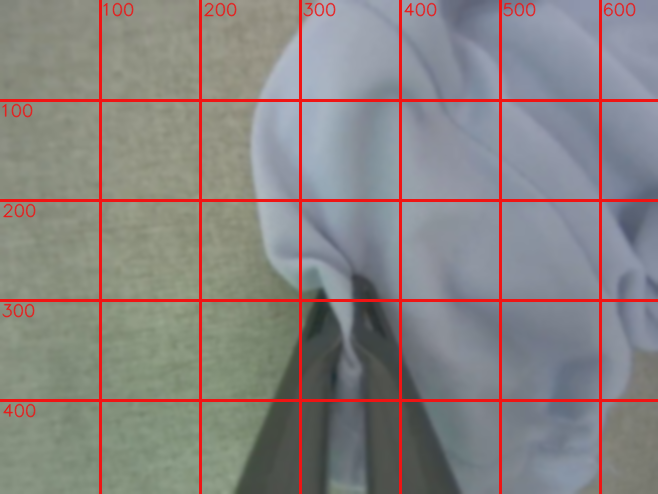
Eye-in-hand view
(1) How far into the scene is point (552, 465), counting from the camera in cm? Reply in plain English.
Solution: Maybe 10.3 cm.
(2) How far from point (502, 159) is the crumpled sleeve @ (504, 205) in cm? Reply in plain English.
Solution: Around 1.3 cm.
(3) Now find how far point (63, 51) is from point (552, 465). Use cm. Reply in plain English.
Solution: I get 19.0 cm.
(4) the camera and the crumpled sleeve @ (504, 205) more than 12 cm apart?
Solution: no
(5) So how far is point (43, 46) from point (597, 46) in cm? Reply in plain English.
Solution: Roughly 15.3 cm in a straight line.
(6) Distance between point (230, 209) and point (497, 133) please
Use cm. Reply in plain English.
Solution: Looks like 7.8 cm.
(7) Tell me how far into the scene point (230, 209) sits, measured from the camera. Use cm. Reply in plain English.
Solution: Roughly 9.3 cm from the viewpoint.
